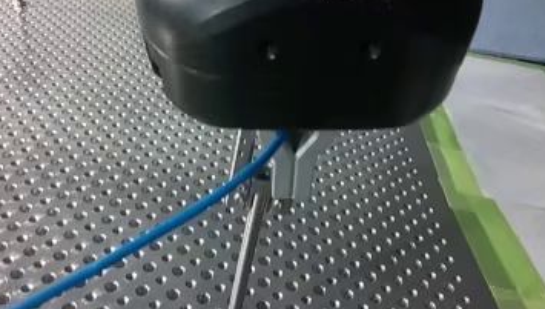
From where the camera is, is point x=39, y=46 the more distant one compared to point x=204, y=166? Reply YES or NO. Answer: YES
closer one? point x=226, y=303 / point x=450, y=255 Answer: point x=226, y=303
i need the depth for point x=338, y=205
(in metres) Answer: 0.411 m
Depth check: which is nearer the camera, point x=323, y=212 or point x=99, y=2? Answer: point x=323, y=212
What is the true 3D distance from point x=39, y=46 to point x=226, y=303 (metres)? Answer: 0.422 m
